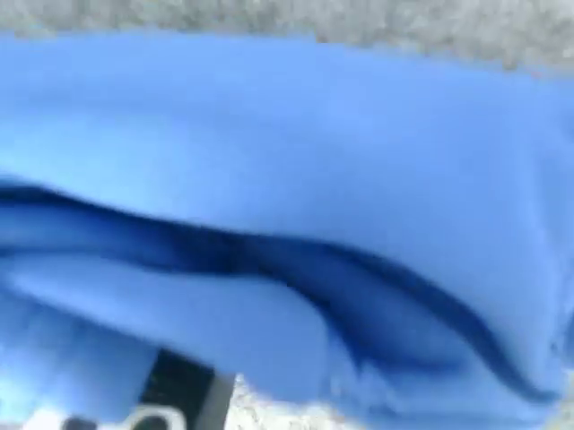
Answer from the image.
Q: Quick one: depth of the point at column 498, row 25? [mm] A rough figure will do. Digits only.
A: 92
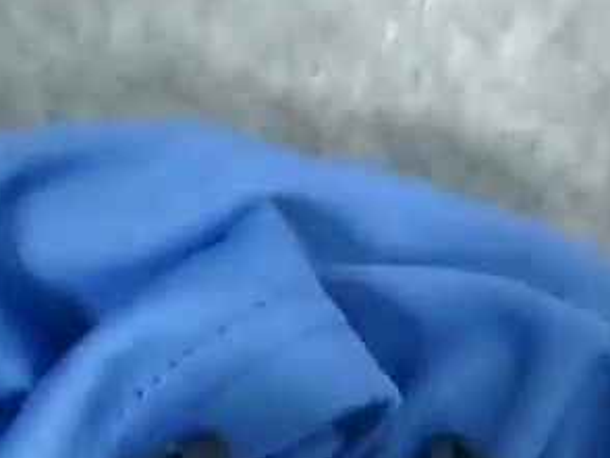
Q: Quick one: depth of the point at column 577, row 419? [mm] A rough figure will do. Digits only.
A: 131
